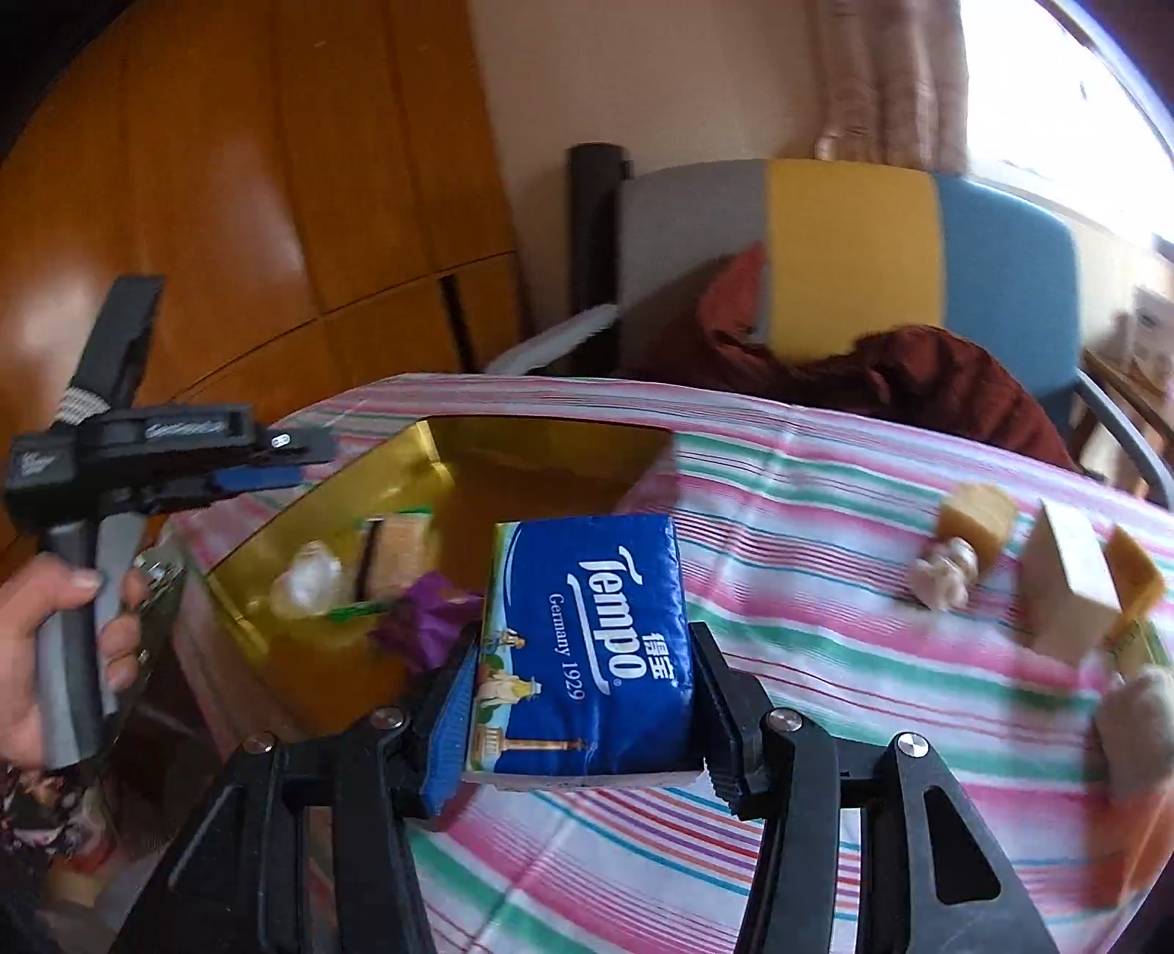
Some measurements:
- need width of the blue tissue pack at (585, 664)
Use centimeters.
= 4.9
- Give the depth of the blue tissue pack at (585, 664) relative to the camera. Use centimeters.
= 9.8
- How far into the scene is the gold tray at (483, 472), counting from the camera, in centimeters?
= 41.6
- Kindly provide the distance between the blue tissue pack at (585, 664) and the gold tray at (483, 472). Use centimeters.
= 33.9
